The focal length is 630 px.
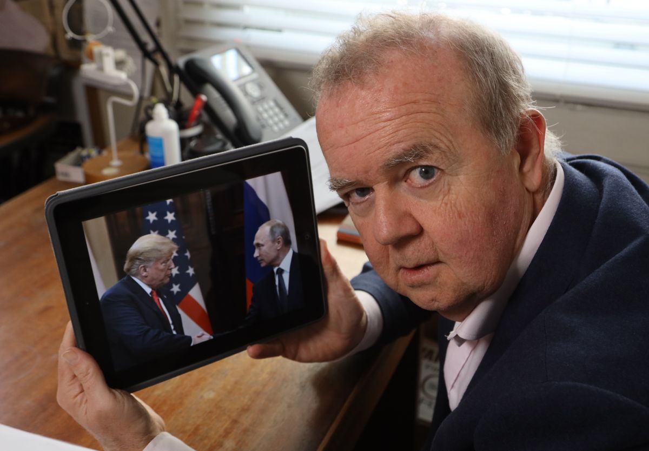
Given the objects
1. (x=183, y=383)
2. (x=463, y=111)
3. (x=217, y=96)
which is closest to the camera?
(x=463, y=111)

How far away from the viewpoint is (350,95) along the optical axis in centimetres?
78

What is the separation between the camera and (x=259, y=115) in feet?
5.49

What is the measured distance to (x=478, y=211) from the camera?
774 mm

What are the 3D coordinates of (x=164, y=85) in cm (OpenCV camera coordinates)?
(-42, -37, 167)

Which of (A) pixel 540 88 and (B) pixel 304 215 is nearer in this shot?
(B) pixel 304 215

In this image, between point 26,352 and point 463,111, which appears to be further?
point 26,352

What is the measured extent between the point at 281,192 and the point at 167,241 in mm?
162

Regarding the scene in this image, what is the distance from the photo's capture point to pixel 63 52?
7.66 feet

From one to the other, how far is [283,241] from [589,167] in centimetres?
47

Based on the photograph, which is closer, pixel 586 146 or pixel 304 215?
pixel 304 215

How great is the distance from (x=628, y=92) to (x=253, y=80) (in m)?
0.97

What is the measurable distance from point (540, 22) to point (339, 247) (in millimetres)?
832

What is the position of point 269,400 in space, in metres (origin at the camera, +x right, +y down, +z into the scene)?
(-0.08, 0.26, 0.94)

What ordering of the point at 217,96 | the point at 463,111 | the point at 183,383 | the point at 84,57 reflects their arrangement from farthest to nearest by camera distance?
the point at 84,57 > the point at 217,96 > the point at 183,383 > the point at 463,111

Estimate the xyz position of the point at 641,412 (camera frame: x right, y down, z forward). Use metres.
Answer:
(0.29, 0.17, 0.59)

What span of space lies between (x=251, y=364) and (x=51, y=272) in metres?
0.48

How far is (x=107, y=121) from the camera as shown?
236 centimetres

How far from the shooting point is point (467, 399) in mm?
742

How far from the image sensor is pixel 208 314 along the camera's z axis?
842 mm

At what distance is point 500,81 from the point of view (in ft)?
2.56

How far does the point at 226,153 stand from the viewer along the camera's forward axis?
79 centimetres

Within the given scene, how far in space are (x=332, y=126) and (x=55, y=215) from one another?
0.34m
